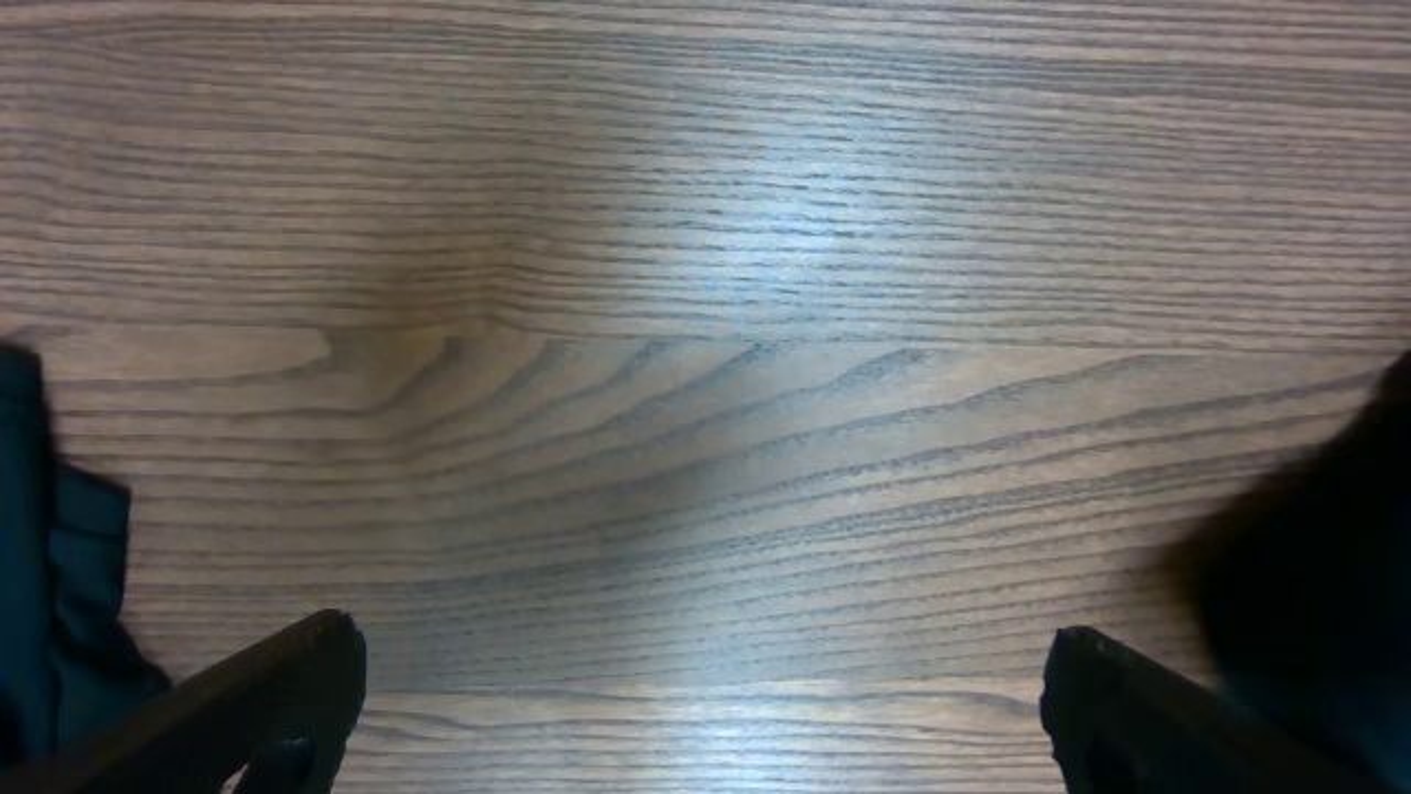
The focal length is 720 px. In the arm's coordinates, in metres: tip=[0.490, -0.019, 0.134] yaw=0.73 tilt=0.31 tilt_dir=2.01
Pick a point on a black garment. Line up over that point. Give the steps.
Black garment: at (76, 671)
Where the gripper would land: (666, 433)
Offset right in the picture ≈ -0.179 m
Offset up in the picture ≈ -0.072 m
Picture right, in the arm's axes = (cos(yaw), sin(yaw)) = (cos(0.73), sin(0.73)) = (0.745, 0.667)
Picture up, in the arm's axes = (-sin(yaw), cos(yaw)) = (-0.667, 0.745)
Move = offset right · picture right + offset up · picture up = -0.179 · (0.745, 0.667) + (-0.072) · (-0.667, 0.745) = (-0.085, -0.173) m
New position = tip + move = (0.490, -0.019) + (-0.085, -0.173) = (0.405, -0.192) m
Distance to move = √((-0.085)² + (-0.173)²) = 0.193 m
Already lined up (within 0.02 m)? 0.193 ≥ 0.02, so no
